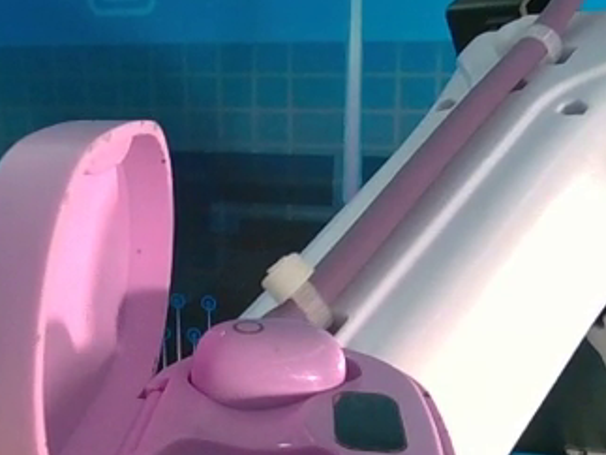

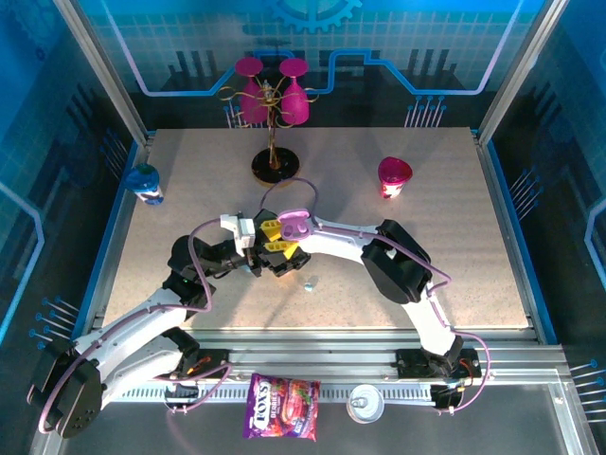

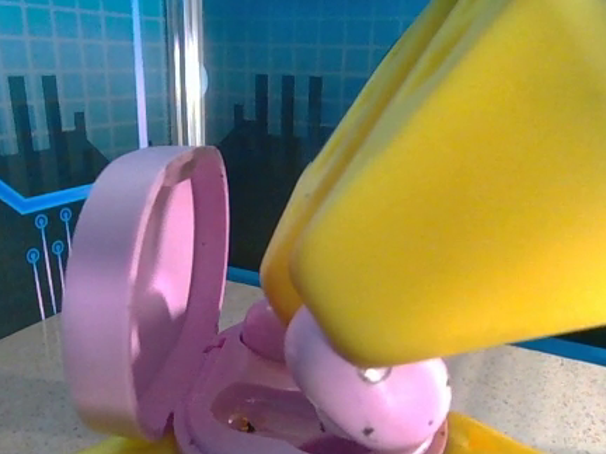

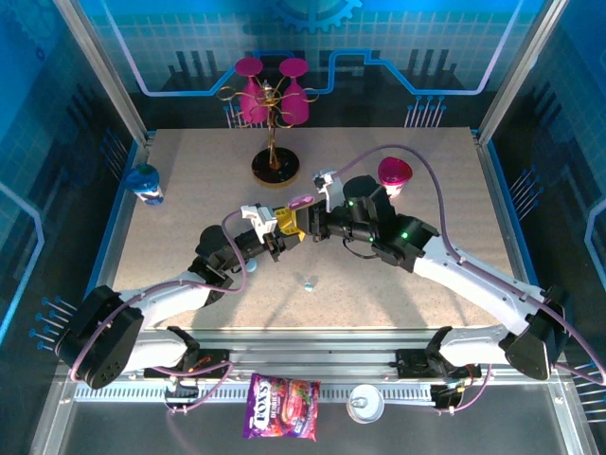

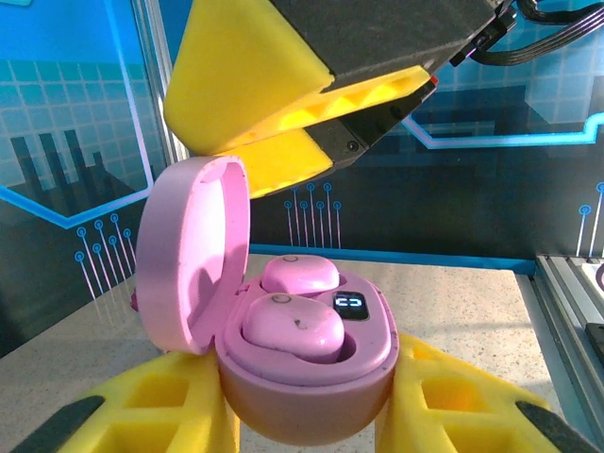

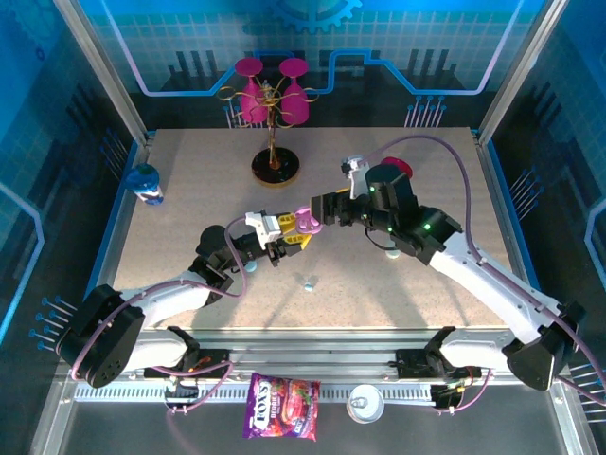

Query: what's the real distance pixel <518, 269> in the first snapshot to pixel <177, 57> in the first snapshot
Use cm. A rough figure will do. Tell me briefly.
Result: approx 66cm
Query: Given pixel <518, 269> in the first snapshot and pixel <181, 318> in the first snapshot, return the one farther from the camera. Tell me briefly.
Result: Farther: pixel <181, 318> in the first snapshot
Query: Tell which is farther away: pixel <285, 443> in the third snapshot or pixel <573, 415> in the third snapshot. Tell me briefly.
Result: pixel <573, 415> in the third snapshot
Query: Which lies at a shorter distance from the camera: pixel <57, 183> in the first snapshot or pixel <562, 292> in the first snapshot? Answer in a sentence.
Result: Pixel <57, 183> in the first snapshot is in front.
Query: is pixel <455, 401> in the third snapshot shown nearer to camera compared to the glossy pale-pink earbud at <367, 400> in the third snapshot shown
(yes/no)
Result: no
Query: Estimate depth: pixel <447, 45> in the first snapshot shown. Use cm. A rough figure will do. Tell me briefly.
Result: Close to 71cm.
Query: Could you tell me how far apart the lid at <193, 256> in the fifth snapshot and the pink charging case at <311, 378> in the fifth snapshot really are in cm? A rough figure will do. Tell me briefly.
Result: 4cm or so.
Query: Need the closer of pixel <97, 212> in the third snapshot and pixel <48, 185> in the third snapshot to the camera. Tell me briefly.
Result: Should be pixel <97, 212> in the third snapshot.
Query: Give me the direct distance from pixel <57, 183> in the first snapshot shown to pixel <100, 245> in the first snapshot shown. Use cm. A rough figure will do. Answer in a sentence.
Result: That's roughly 3cm.
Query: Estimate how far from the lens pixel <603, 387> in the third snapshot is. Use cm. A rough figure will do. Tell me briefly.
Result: 57cm.
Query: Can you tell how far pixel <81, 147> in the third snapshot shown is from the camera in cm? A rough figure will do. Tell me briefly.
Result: Roughly 71cm from the viewpoint.
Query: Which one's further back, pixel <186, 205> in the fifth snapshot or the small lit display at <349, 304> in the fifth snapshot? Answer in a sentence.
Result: The small lit display at <349, 304> in the fifth snapshot is the more distant one.
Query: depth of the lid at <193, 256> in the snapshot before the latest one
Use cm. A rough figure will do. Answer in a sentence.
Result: Its depth is about 8cm.
